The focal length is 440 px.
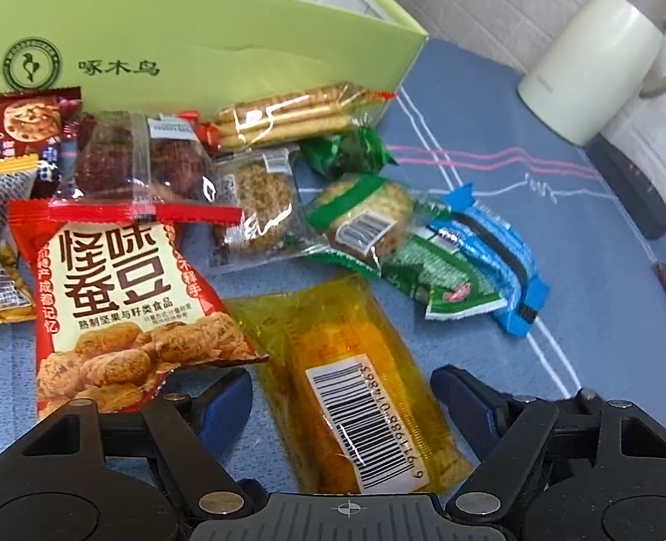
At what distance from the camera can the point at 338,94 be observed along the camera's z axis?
0.225 metres

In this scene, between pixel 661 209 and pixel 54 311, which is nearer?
pixel 54 311

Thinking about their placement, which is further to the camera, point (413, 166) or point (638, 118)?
point (638, 118)

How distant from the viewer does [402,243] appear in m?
0.214

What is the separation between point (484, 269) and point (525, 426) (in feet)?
0.559

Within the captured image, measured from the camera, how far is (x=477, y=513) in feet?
0.189

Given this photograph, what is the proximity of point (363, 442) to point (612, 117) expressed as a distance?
0.578 metres

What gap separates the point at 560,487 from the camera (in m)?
0.059

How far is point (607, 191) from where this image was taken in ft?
1.546

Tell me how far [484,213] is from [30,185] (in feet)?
0.849

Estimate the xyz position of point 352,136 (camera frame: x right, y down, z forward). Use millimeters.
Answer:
(11, -75, 237)

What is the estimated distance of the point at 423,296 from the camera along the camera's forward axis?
222mm

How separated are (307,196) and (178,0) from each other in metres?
0.132

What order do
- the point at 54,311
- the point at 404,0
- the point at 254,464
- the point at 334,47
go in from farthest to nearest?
the point at 404,0
the point at 334,47
the point at 254,464
the point at 54,311

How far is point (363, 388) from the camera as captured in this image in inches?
5.79

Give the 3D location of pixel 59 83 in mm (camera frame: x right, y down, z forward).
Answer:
(-150, -101, 187)

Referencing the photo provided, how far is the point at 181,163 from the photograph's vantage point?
172mm
